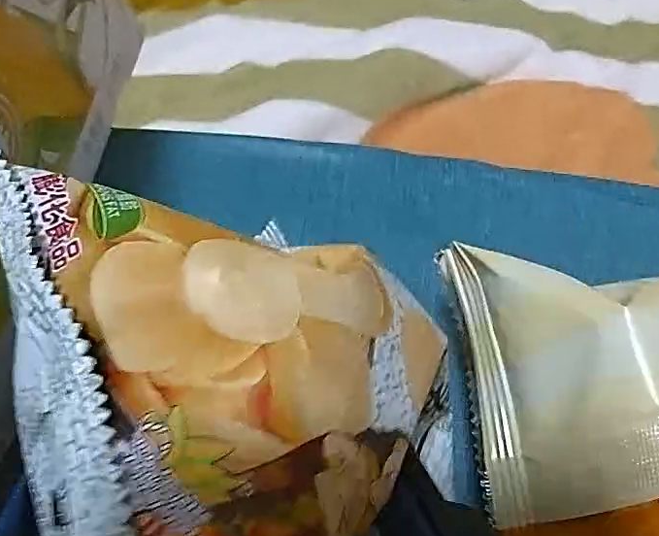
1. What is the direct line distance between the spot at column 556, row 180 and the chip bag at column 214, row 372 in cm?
16.1
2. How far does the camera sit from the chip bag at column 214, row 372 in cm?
7.5
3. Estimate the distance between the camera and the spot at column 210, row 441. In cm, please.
7.1
